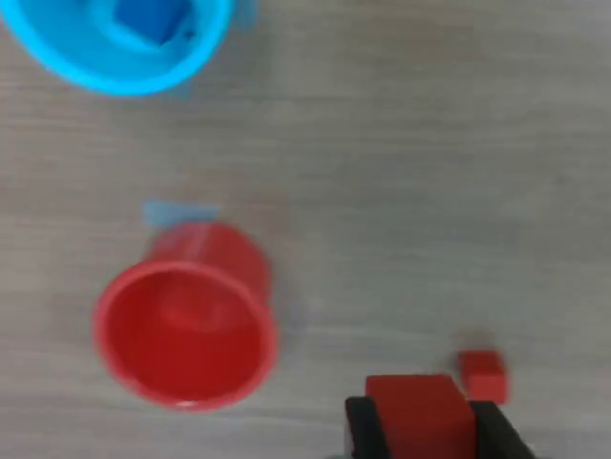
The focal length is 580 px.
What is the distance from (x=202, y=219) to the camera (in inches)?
14.09

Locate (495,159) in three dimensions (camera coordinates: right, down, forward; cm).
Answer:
(11.0, -4.1, 33.8)

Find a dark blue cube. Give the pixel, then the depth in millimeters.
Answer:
[154, 19], 283 millimeters

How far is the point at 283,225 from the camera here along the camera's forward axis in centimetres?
35.8

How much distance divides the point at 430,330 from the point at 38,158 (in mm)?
265

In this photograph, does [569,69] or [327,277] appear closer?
[569,69]

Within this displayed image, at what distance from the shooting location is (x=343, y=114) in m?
0.329

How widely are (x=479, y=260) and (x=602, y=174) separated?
0.085 metres

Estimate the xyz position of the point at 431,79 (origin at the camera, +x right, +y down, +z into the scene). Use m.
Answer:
(0.069, -0.083, 0.321)

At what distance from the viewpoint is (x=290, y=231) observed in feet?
1.181

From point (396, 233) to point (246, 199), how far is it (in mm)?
94

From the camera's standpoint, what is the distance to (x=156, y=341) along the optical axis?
1.176ft

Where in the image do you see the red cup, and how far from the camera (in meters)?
(183, 330), 0.381 meters

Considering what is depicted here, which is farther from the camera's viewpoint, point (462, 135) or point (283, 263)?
point (283, 263)

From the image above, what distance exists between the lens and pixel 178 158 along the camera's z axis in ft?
1.124

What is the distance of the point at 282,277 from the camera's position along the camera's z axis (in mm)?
374

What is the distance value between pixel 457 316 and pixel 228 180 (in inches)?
6.78

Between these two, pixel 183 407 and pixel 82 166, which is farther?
pixel 82 166

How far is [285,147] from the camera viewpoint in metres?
0.338
